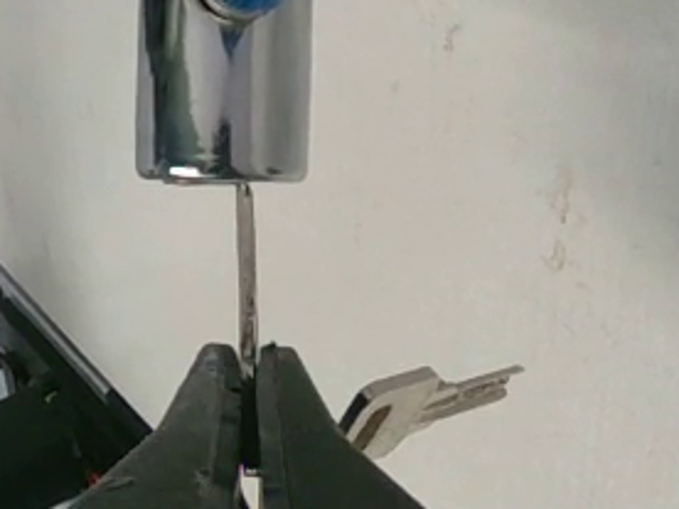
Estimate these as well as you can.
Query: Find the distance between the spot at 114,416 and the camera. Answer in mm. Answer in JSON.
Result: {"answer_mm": 496}
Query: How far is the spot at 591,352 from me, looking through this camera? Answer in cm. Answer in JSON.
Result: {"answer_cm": 22.7}
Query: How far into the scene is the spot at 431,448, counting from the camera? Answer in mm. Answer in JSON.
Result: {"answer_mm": 288}
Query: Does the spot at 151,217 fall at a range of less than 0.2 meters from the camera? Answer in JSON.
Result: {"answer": false}
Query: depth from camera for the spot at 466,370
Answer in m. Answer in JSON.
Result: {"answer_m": 0.265}
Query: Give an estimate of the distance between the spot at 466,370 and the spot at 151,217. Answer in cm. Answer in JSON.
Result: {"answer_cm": 16.6}
